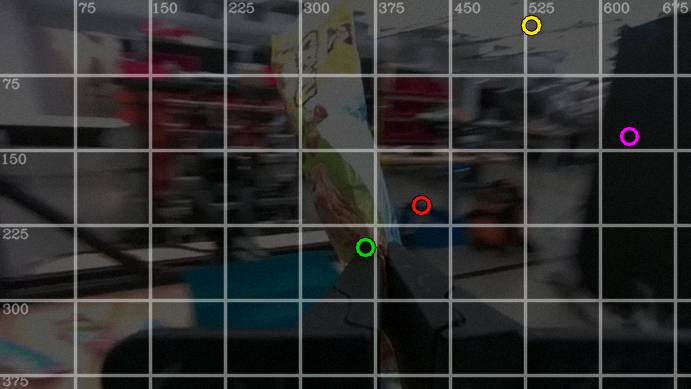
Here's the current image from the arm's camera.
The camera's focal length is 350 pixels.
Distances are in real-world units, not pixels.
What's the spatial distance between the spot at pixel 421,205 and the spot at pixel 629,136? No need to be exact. about 1.6 meters
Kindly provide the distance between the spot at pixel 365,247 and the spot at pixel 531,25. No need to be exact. about 4.9 meters
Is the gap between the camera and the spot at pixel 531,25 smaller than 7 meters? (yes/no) yes
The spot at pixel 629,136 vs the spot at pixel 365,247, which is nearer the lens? the spot at pixel 365,247
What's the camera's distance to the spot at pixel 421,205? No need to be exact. about 3.1 meters
